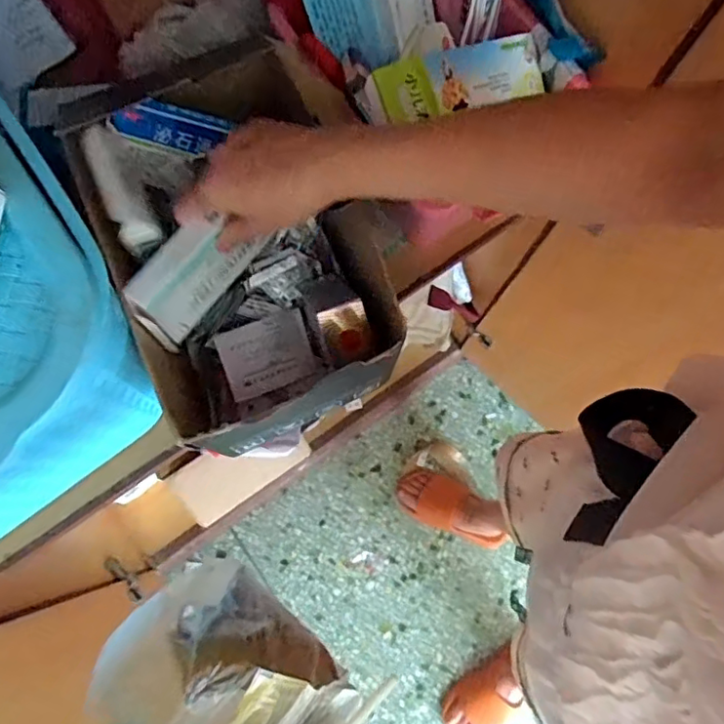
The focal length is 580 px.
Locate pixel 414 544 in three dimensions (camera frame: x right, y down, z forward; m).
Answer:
(0.110, 0.387, 1.236)

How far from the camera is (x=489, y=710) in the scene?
3.705 ft

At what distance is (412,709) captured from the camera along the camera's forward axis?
115.7cm

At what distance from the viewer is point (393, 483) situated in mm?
1264

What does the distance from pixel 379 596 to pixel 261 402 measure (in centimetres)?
80.1

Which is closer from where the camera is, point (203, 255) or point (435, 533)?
point (203, 255)

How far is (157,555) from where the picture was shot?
1134 mm

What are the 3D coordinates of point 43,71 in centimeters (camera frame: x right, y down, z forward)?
(-31.1, -28.3, 57.1)

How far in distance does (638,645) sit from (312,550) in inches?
40.28

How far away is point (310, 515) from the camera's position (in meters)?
1.245

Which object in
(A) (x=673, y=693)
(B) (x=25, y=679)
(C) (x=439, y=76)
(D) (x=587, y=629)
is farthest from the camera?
(B) (x=25, y=679)

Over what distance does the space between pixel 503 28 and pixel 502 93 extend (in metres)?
0.097

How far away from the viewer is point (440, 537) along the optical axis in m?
1.238

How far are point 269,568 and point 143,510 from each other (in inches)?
11.07

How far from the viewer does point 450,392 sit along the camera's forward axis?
131.3 cm

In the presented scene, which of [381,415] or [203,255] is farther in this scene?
[381,415]

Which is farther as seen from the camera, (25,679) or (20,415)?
(25,679)

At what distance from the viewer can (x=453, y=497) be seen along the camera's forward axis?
1234 mm

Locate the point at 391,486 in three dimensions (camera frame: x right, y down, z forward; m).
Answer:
(0.064, 0.268, 1.261)

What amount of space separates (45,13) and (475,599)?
1184mm

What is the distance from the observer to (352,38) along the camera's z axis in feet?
1.615

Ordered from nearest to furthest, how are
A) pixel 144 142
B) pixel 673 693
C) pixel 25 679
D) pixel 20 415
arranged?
1. pixel 673 693
2. pixel 20 415
3. pixel 144 142
4. pixel 25 679

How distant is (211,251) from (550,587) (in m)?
0.353
